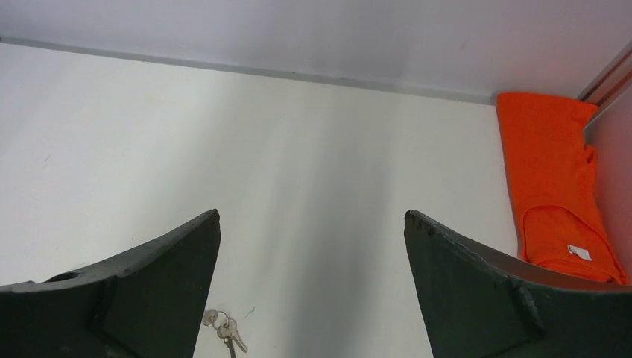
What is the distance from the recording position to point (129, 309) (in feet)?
0.250

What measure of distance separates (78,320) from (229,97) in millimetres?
552

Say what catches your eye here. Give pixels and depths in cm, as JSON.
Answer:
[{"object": "orange cloth", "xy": [554, 187], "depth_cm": 44.9}]

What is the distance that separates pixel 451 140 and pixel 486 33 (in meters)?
0.162

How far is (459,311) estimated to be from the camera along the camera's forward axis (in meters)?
0.092

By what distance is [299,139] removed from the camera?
52.1 cm

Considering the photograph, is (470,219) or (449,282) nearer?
(449,282)

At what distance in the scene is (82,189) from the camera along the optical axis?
1.629 ft

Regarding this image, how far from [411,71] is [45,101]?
2.200 ft

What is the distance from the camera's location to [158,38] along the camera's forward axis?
0.612 meters

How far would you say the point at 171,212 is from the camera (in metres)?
0.469

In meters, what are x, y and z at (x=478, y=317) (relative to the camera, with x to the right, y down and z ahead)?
(0.042, 0.035, 0.082)

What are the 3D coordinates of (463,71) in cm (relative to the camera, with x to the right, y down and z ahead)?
(24.7, -18.0, 53.2)

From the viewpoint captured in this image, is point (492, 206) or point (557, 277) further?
point (492, 206)

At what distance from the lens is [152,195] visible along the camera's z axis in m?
0.484

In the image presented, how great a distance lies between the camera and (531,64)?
494 millimetres

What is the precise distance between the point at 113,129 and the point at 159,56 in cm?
19.2

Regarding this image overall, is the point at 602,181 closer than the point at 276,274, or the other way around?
the point at 276,274
